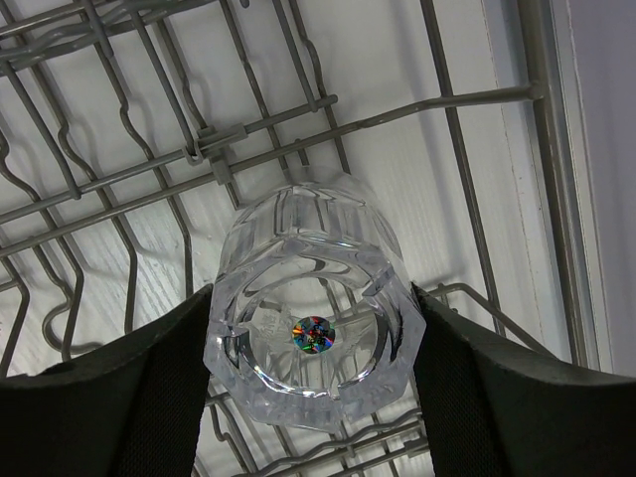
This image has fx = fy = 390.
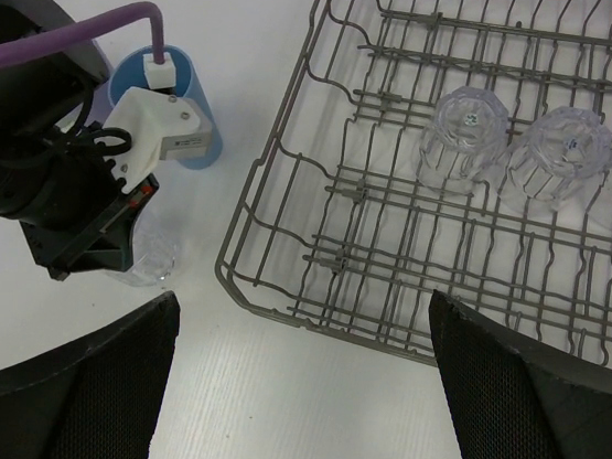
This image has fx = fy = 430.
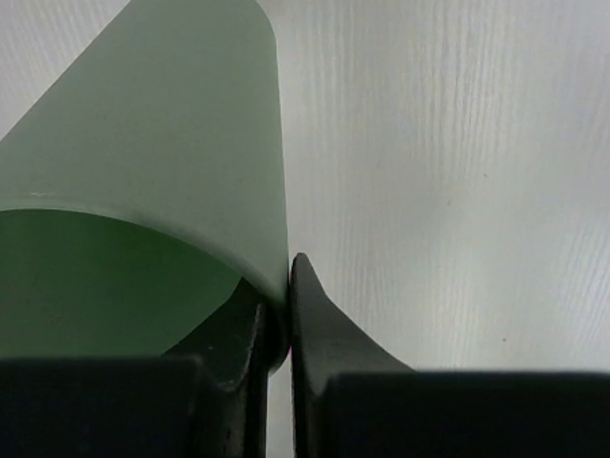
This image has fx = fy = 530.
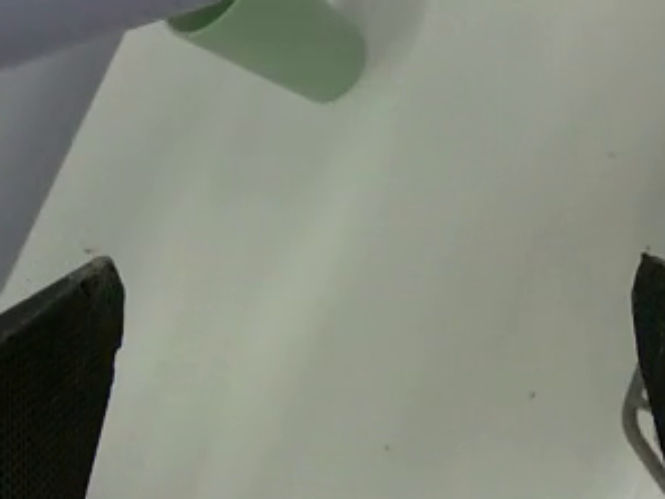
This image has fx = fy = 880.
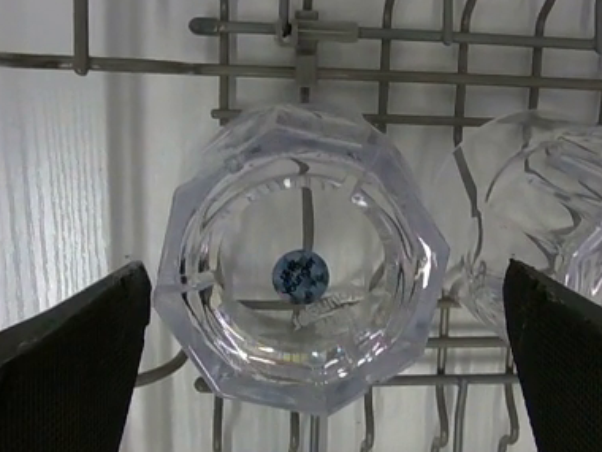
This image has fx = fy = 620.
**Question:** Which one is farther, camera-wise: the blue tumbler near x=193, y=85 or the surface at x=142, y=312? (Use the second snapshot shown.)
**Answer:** the blue tumbler near x=193, y=85

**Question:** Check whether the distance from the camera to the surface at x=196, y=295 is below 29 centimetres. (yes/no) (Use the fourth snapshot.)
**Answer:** no

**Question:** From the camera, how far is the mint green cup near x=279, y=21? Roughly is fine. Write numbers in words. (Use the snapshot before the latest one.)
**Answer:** fifty-five centimetres

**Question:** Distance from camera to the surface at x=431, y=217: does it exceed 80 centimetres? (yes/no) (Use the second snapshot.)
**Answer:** no

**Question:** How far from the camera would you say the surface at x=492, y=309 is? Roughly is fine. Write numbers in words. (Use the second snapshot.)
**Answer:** forty-two centimetres

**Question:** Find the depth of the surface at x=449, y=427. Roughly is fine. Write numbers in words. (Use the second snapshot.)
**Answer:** thirty-nine centimetres

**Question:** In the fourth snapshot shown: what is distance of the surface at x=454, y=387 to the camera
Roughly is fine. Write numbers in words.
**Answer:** forty-nine centimetres

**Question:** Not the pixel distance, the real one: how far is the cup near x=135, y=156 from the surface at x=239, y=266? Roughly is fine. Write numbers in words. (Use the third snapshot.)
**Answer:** three centimetres

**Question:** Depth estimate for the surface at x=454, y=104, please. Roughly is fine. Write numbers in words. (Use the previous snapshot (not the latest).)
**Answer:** fifty-six centimetres

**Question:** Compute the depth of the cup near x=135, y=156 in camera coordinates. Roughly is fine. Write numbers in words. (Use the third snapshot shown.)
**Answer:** ten centimetres

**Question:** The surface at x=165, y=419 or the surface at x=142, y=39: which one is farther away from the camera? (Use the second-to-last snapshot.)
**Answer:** the surface at x=142, y=39

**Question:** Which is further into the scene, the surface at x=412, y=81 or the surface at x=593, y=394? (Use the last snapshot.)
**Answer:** the surface at x=412, y=81

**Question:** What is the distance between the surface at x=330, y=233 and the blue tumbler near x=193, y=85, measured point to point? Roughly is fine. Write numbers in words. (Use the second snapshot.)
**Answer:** twenty centimetres

